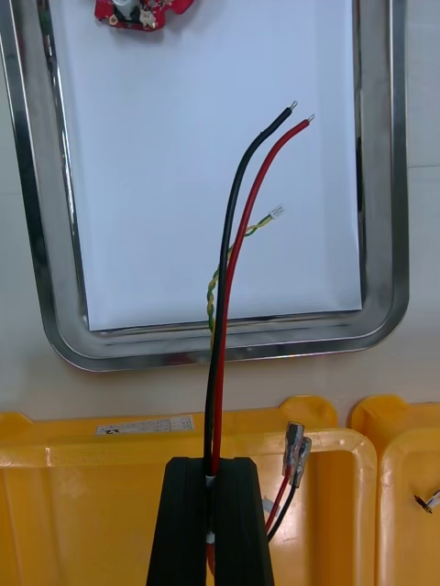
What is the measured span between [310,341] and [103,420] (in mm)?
175

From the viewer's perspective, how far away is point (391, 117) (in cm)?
23.6

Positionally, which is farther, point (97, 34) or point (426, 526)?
point (426, 526)

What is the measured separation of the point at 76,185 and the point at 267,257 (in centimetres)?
15.2

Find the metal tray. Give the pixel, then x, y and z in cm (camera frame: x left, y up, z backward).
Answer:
[386, 184], at (-12.0, 7.4, -24.7)

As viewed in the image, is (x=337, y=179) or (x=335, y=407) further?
(x=335, y=407)

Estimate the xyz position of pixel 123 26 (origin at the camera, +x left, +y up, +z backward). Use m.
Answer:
(0.061, 0.183, -0.246)

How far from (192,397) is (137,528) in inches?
5.10

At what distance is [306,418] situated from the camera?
272 mm

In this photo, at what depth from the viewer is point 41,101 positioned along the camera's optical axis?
0.244m

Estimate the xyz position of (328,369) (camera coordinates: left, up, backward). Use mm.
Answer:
(-94, -62, -292)

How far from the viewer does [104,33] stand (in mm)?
250

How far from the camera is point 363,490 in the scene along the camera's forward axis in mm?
234

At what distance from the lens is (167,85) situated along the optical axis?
0.837 ft

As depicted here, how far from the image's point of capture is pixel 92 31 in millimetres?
249

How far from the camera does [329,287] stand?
280 millimetres

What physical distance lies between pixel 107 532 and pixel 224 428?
0.161 m
